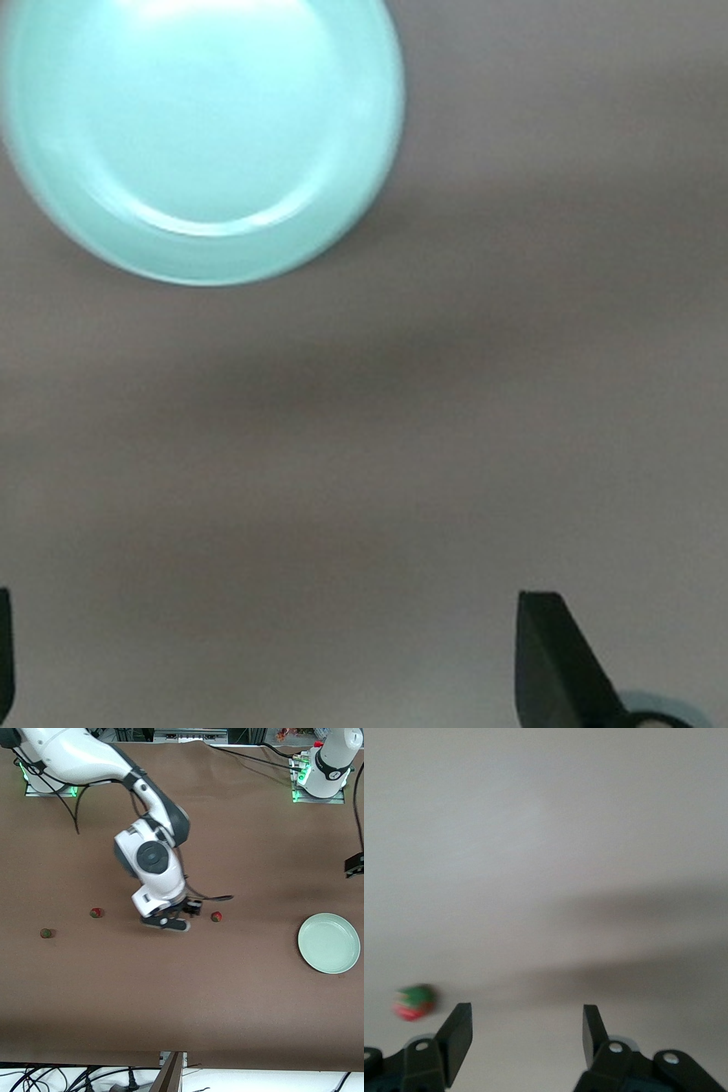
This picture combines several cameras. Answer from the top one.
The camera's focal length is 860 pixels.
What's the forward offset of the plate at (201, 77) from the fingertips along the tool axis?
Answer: roughly 290 mm
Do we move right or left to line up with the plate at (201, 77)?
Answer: left
